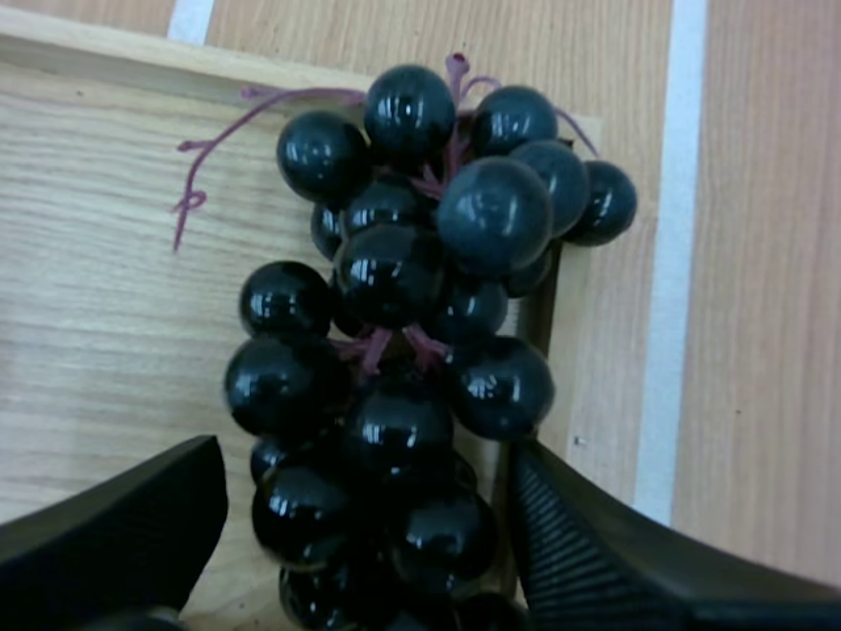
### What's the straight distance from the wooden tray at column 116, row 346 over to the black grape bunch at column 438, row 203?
97 mm.

